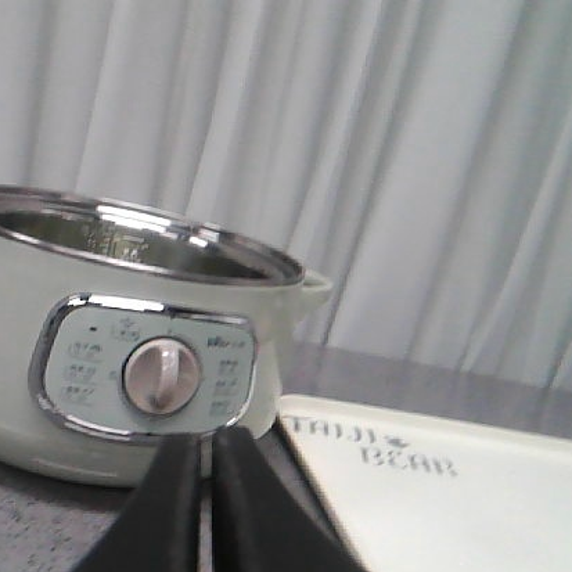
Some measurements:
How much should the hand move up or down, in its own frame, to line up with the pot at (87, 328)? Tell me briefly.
It's 0.067 metres down in the gripper's frame.

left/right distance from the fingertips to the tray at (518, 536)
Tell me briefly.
About 0.214 metres right, I think.

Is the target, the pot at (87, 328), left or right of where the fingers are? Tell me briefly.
From what I can see, left.

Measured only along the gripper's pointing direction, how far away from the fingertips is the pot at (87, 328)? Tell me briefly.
0.213 metres.

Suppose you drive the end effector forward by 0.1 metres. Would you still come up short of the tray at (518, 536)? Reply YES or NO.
YES

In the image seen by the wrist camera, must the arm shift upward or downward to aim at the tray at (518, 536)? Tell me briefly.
Looks like down.

